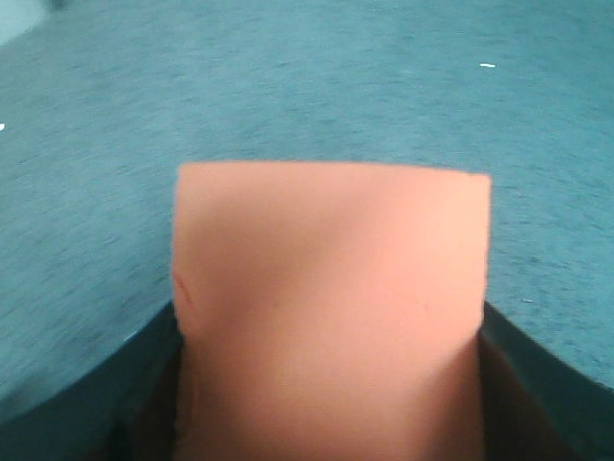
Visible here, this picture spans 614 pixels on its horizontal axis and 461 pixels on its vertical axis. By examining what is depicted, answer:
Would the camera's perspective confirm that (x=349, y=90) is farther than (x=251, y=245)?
Yes

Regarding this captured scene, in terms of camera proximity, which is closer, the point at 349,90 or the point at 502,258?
the point at 502,258

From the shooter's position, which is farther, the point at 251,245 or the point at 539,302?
the point at 539,302

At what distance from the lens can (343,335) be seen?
0.310 ft

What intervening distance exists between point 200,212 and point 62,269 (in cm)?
23.8

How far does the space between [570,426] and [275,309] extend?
48 millimetres

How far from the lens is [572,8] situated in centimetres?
39.4

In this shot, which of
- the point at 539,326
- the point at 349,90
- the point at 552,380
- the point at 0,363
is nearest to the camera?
the point at 552,380

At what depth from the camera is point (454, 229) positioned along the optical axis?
9.8cm

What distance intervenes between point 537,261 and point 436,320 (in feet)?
0.84

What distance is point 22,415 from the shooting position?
74 mm

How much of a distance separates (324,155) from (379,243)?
24.8 cm

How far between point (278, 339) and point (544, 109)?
1.081 ft

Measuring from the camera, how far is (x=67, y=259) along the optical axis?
307 mm

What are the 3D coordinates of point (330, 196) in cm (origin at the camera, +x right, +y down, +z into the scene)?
(0.4, -0.6, 9.6)

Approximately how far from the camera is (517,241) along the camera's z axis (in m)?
0.33

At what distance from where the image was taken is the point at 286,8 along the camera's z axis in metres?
0.38

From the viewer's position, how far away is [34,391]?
28.4 cm

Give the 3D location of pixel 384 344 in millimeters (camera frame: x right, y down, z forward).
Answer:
(14, 20, 95)

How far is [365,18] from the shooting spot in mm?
378

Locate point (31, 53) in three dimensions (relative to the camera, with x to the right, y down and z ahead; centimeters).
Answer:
(-17.6, -11.3, 34.8)

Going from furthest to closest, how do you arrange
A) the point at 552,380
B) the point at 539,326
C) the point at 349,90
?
the point at 349,90 → the point at 539,326 → the point at 552,380

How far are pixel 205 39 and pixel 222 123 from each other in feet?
0.22
